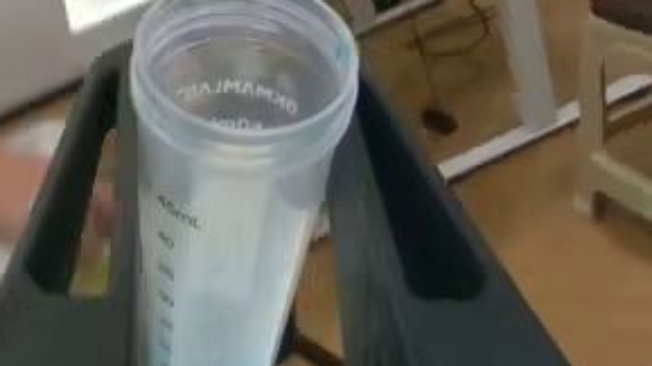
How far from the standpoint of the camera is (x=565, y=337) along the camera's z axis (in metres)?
1.366

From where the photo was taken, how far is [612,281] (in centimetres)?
143.9

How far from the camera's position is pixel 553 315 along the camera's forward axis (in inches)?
55.64

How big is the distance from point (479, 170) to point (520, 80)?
0.732 ft

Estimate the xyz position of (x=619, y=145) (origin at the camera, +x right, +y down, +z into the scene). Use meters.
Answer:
(0.601, -0.086, 1.708)

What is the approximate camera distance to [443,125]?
196.3cm

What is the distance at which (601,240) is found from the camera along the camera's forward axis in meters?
1.529

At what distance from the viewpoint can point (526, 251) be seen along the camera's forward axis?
5.095 ft

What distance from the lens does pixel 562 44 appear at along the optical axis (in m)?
2.187

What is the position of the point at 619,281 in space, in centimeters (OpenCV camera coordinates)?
(49.4, 16.4, 143.7)

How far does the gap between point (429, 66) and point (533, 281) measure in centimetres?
94.9

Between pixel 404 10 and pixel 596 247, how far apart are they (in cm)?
135.3

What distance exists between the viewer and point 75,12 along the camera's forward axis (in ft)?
4.390

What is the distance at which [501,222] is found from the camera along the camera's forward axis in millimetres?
1639

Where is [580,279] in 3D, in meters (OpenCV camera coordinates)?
(0.440, 0.165, 1.461)
